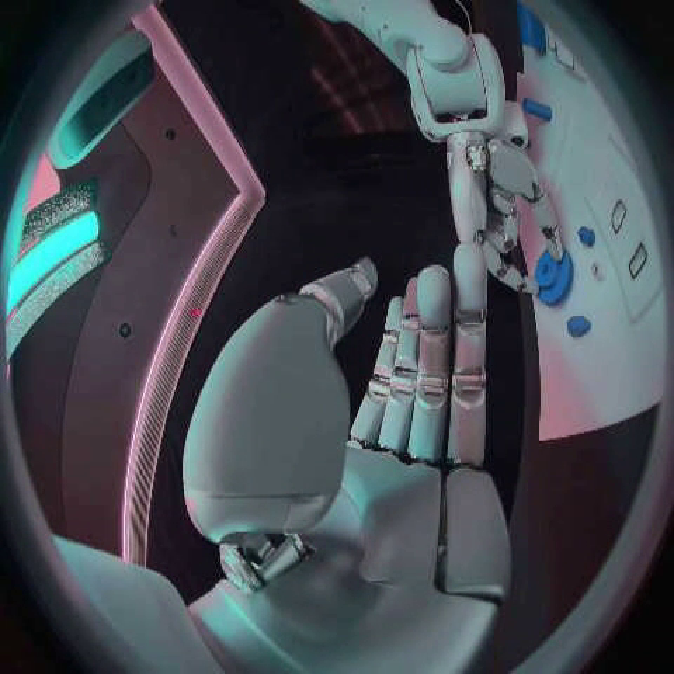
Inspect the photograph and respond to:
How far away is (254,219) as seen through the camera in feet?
5.273

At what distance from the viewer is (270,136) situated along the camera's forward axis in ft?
4.305

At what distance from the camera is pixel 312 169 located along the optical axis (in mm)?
1427

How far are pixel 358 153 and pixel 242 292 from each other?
1222mm

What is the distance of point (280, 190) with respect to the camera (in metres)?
1.627

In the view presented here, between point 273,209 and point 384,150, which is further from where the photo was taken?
point 273,209

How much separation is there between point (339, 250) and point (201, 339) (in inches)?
44.17

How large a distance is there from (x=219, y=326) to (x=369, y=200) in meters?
1.207

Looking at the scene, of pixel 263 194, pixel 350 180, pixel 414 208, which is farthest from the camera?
pixel 263 194

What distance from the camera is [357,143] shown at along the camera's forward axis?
3.864 feet

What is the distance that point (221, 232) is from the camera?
1.398 meters

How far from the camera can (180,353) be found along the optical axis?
3.641 feet

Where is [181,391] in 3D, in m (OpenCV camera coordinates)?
(-1.153, 0.309, 1.073)

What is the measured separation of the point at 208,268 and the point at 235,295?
0.398 m

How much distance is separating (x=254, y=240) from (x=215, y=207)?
52.7 centimetres

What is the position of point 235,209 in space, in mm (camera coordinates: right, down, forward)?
(-1018, -992, 1512)

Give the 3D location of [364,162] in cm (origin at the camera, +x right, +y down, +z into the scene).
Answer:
(17.8, -105.1, 118.3)

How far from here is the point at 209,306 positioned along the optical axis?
1312 millimetres

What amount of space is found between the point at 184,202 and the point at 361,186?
1.414 m

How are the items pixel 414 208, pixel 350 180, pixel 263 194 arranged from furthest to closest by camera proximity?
1. pixel 263 194
2. pixel 350 180
3. pixel 414 208

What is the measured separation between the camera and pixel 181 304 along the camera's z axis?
1.131 metres

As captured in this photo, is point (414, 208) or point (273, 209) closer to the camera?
point (414, 208)
